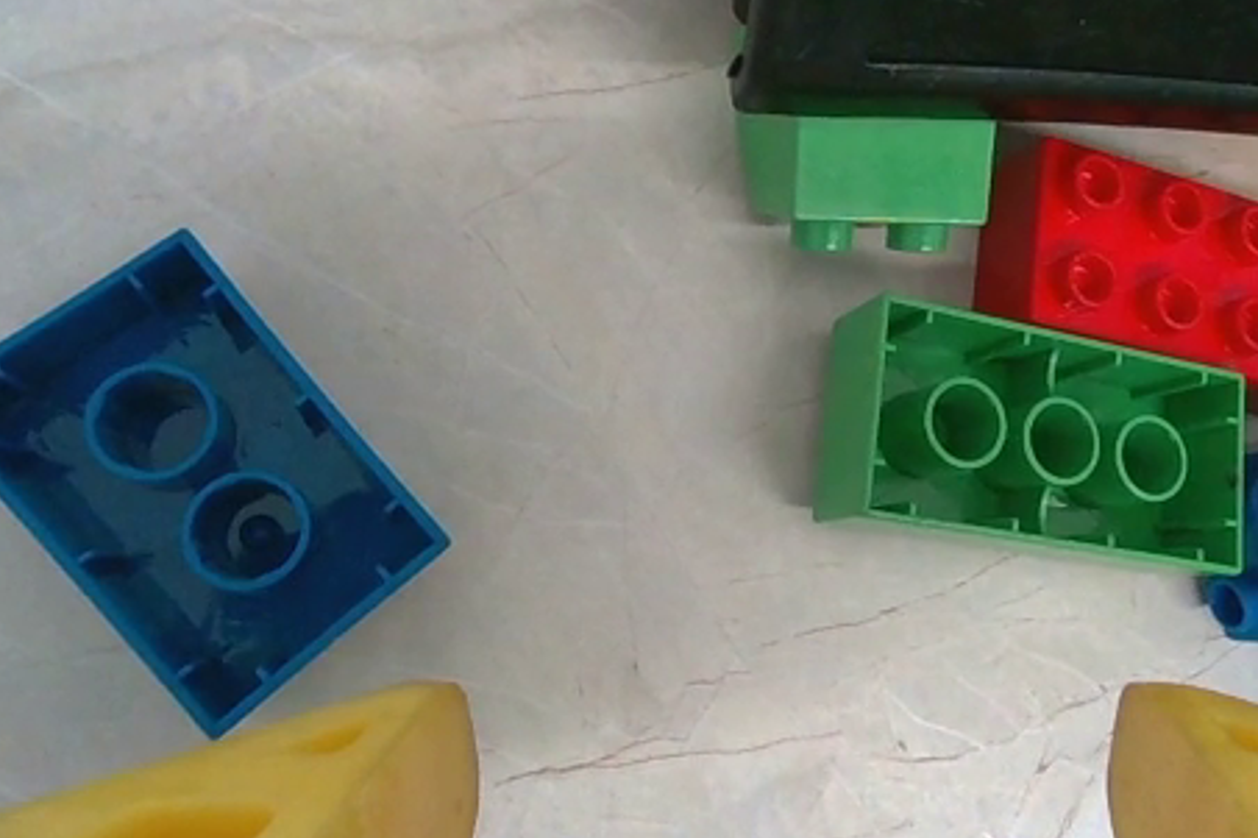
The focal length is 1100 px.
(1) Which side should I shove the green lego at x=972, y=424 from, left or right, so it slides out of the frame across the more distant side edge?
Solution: right
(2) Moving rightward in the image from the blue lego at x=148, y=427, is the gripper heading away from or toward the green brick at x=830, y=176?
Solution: toward
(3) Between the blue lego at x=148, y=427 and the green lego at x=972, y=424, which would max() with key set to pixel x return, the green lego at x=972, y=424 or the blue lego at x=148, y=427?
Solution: the green lego
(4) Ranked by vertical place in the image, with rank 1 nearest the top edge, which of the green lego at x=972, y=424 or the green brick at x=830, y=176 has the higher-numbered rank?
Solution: the green lego
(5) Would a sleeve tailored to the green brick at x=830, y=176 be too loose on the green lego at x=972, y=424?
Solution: no
